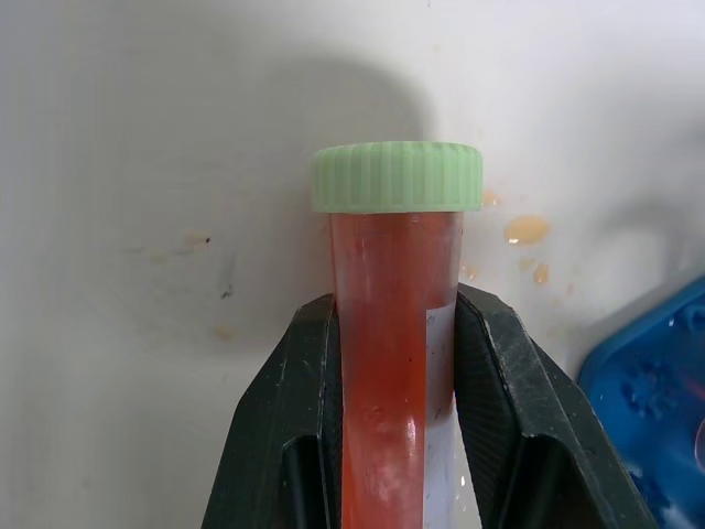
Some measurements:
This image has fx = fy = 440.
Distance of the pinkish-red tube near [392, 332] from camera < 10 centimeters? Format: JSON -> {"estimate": true}
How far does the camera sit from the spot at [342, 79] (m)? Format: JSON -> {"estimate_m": 0.099}
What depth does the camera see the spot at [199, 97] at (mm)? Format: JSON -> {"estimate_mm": 95}
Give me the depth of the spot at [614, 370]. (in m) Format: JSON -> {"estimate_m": 0.121}
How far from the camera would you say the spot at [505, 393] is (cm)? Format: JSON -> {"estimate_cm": 6.3}
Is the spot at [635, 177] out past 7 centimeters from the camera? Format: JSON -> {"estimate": true}
